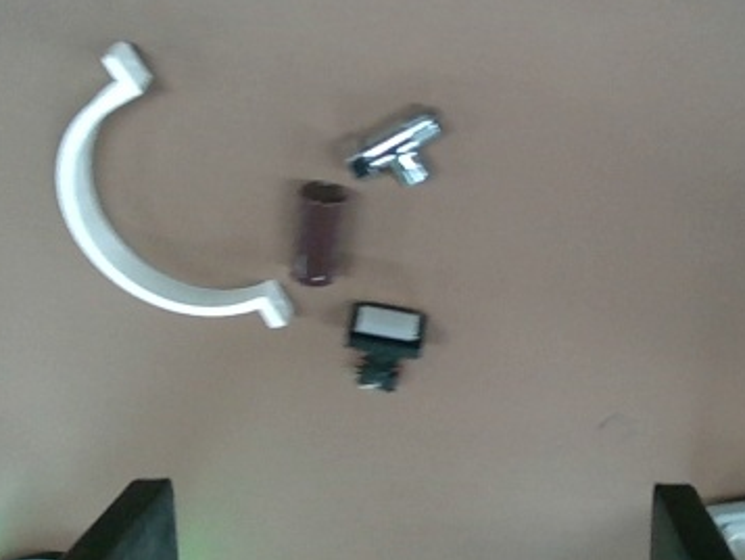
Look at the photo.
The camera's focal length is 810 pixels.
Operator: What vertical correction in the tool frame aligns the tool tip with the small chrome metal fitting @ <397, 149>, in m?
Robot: 0.077m up
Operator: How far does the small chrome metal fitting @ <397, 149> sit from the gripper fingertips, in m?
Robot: 0.333m
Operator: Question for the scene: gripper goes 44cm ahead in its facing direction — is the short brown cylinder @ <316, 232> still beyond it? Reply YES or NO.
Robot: NO
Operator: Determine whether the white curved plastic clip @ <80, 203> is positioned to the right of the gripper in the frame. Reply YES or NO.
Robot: NO
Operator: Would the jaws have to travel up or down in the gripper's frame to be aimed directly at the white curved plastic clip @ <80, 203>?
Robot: up
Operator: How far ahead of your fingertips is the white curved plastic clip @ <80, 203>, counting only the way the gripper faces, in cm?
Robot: 34.2cm
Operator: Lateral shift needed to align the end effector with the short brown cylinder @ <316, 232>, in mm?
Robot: 80mm left
